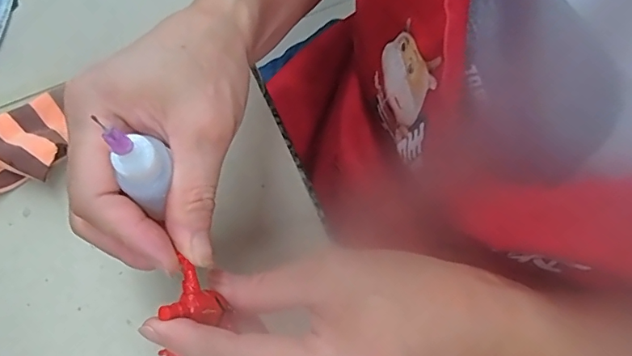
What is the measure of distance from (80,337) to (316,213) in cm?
16.6

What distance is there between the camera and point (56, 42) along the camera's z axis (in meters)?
0.345

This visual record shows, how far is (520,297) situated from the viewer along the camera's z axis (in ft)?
0.707

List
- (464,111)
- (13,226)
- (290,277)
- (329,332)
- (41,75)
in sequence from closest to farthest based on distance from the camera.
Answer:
(329,332)
(290,277)
(464,111)
(13,226)
(41,75)

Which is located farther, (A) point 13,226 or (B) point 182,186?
(A) point 13,226

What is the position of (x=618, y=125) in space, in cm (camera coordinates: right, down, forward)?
(10.6, -1.8, 19.6)

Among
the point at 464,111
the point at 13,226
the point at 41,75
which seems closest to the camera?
the point at 464,111

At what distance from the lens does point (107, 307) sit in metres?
0.280

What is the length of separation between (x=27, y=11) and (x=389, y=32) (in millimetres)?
265

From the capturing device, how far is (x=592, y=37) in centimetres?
19.2

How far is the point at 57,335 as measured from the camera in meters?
0.272

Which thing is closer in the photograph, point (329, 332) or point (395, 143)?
point (329, 332)

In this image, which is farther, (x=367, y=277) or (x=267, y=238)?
(x=267, y=238)

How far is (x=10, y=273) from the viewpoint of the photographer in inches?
11.14

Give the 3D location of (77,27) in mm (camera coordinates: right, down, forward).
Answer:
(-178, -112, 352)

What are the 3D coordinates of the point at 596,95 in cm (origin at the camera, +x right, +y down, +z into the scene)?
(10.0, -2.9, 19.8)

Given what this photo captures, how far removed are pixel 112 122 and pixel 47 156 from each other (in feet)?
0.455

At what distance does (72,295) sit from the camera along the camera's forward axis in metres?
0.280

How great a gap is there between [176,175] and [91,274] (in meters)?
0.143

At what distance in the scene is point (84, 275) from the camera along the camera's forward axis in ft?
0.934

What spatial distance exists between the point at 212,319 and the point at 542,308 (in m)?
0.139

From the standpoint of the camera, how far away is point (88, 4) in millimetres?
359

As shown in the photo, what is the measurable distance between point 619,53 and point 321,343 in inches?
5.60
